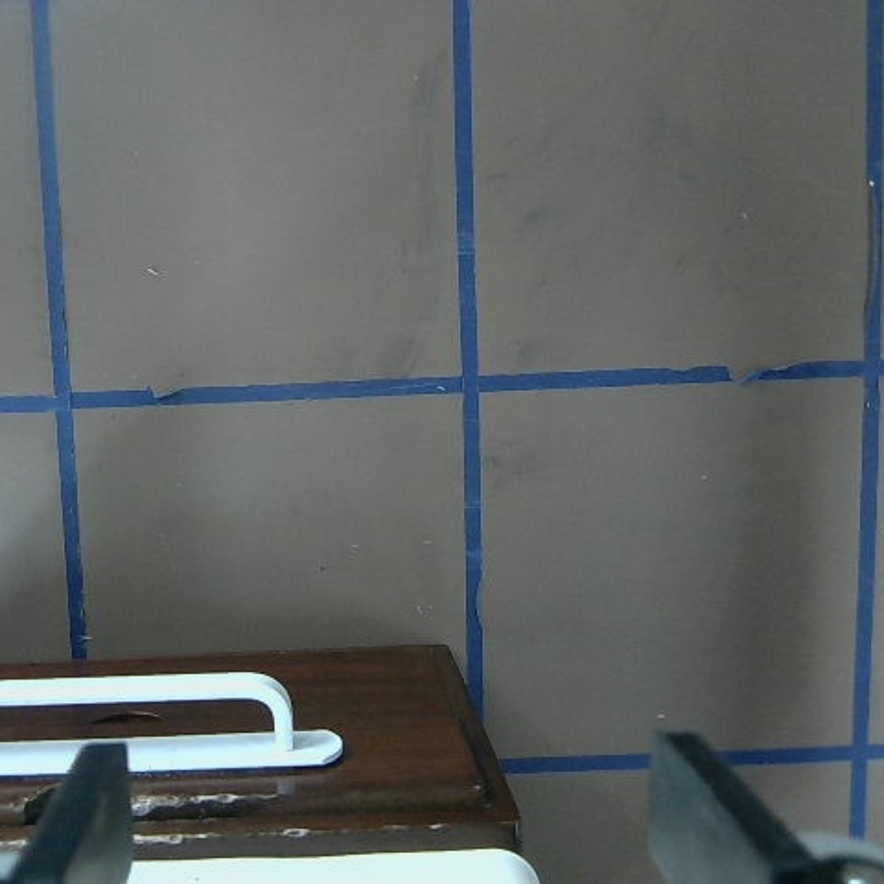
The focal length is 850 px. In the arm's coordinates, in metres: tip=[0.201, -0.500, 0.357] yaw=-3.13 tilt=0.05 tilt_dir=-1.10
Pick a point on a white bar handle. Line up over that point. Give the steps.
White bar handle: at (199, 686)
Spot straight below the gripper: (357, 512)
Error right in the picture ≈ -0.072 m
Error up in the picture ≈ -0.056 m
Picture right, in the arm's axes = (cos(yaw), sin(yaw)) = (cos(-3.13), sin(-3.13)) = (-1.000, -0.012)
Picture up, in the arm's axes = (-sin(yaw), cos(yaw)) = (0.012, -1.000)
Move = error right · picture right + error up · picture up = -0.072 · (-1.000, -0.012) + (-0.056) · (0.012, -1.000) = (0.071, 0.057) m
New position = tip + move = (0.201, -0.500) + (0.071, 0.057) = (0.272, -0.443) m
Length of the move = √(0.071² + 0.057²) = 0.091 m
Lined up already (within 0.02 m)? 0.091 ≥ 0.02, so no
